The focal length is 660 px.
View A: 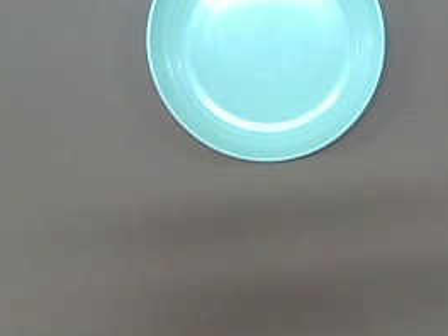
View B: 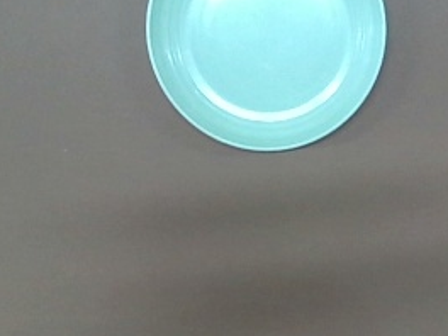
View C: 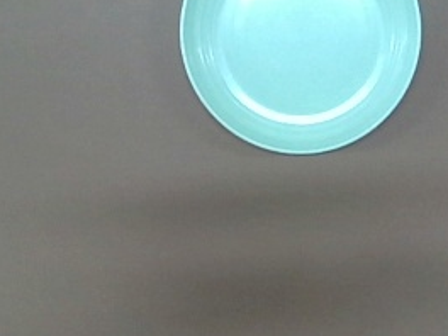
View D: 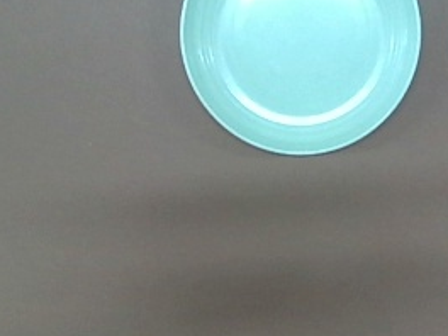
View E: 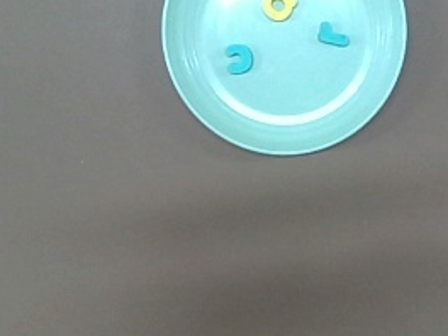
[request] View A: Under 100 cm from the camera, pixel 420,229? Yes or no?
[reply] yes
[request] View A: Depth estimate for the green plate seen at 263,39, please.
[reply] approximately 56.2 cm
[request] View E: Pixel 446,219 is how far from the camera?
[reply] approximately 56.8 cm
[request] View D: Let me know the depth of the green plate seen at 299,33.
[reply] approximately 55.4 cm
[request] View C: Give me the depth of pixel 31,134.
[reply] approximately 60.0 cm
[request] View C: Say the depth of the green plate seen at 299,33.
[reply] approximately 55.3 cm
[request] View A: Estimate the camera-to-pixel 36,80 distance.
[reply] approximately 59.4 cm
